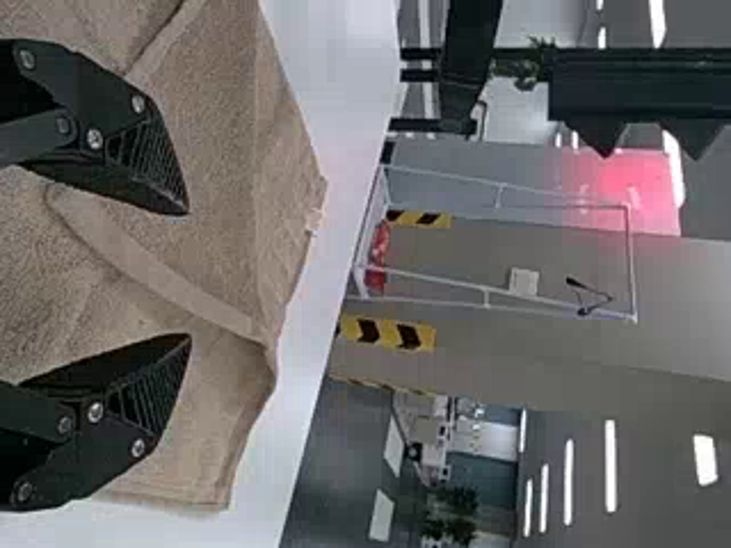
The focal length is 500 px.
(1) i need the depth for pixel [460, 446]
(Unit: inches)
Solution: 540.4 in
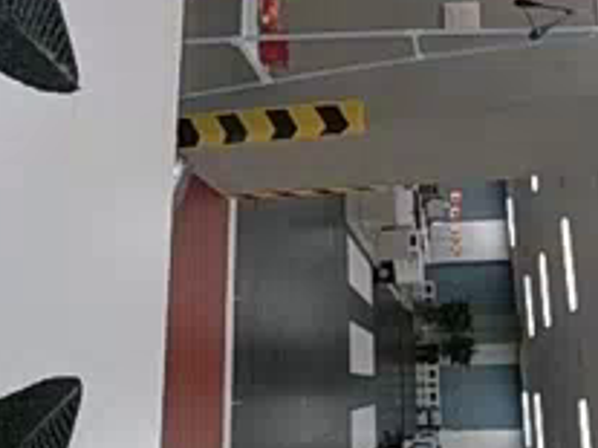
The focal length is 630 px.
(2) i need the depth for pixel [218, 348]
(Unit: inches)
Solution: 119.3 in
